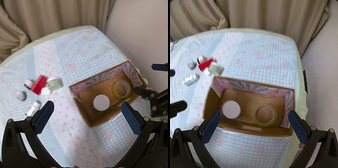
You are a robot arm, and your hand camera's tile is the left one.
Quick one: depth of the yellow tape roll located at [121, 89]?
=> I'd say 40.0 centimeters.
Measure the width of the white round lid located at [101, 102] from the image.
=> Somewhere near 7.1 centimeters.
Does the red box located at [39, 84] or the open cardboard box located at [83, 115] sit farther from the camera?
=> The red box lies farther out.
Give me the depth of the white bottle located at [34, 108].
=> That's 32.8 centimeters.
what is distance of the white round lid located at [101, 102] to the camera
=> 32.7 centimeters.
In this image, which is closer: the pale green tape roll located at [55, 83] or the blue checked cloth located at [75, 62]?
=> The pale green tape roll.
